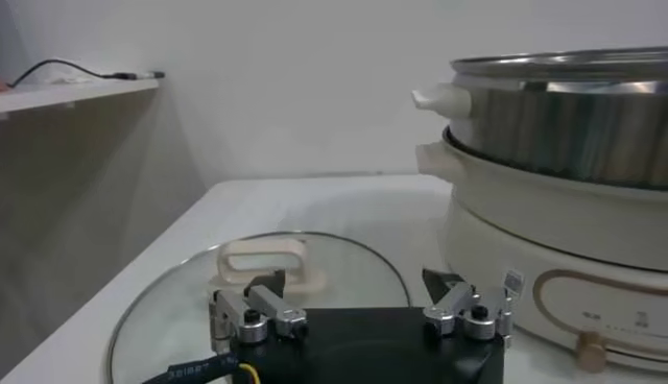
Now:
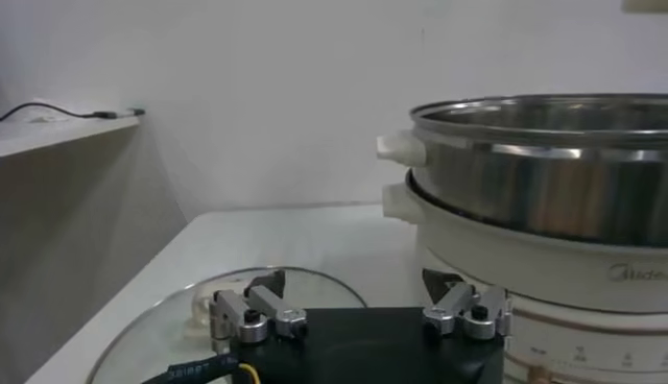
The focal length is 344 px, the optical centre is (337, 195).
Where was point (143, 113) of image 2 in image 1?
[163, 76]
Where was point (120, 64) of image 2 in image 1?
[139, 23]
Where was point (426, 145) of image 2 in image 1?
[471, 92]
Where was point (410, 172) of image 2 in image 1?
[448, 130]
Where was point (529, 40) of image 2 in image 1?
out of view
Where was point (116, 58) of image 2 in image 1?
[135, 18]
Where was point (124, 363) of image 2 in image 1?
[150, 318]
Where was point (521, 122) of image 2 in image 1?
hidden
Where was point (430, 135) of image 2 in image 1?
[476, 80]
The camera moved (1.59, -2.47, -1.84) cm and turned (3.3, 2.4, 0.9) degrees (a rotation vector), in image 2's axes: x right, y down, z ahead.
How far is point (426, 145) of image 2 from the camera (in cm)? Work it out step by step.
Same point in image 1: (471, 92)
Lens distortion: small
Without the rotation = (471, 92) rotated by (-3.3, -2.4, -0.9) degrees = (451, 113)
Parallax in y = 113 - 145 = -32 px
Pixels from centre = 113 - 195 = -82 px
Depth = (focal length × move down - pixels from centre × move ahead) / parallax = (344 × (-2.47) - (-82) × (-1.84)) / (-32) = (-849.68 - 150.88) / (-32) = -1000.56 / (-32) = 31.3 cm
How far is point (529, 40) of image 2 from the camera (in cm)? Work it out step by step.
Same point in image 1: out of view, so can't triangulate
Depth ≈ 60.7 cm
